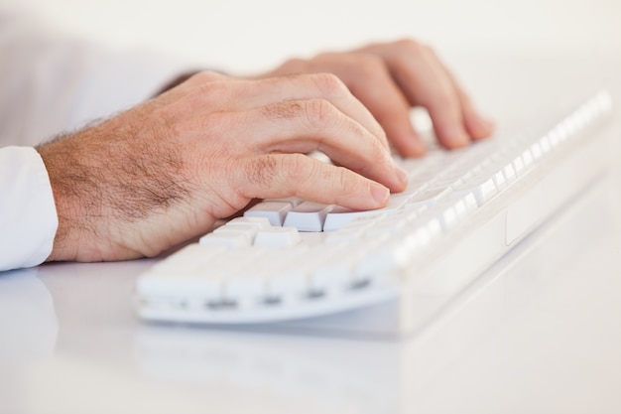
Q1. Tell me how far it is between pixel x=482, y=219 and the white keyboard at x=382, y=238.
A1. 94 mm

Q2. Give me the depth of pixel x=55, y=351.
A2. 731 mm

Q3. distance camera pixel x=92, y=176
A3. 894 mm

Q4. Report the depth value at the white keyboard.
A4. 745 mm

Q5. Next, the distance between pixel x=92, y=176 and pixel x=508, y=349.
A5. 305 mm

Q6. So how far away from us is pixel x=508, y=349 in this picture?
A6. 728 mm

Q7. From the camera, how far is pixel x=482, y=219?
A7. 815 mm

